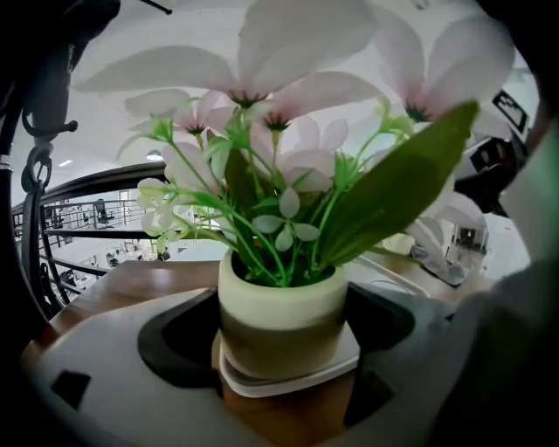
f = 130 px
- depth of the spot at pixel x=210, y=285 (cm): 21
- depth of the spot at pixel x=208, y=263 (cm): 30
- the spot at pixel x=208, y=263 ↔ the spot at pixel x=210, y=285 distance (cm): 10
